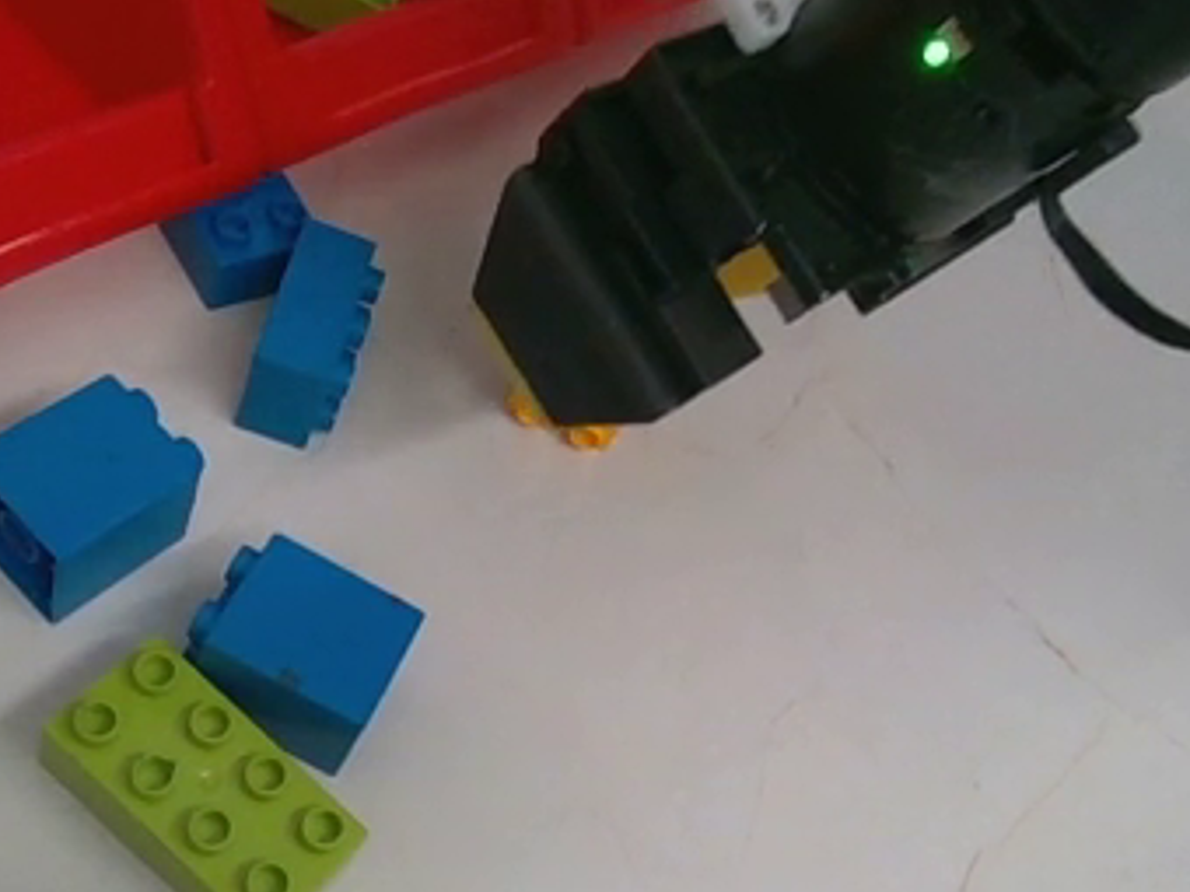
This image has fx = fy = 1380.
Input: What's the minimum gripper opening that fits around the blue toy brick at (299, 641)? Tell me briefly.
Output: 4.0 centimeters or so.
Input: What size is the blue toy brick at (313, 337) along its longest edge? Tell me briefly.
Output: Roughly 5.6 centimeters.
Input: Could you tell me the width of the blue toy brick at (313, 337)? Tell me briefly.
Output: 2.2 centimeters wide.
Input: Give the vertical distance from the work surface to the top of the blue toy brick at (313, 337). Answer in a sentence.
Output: It reaches 3.1 centimeters.
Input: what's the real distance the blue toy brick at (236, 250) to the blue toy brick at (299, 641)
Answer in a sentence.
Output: They're about 11.5 centimeters apart.
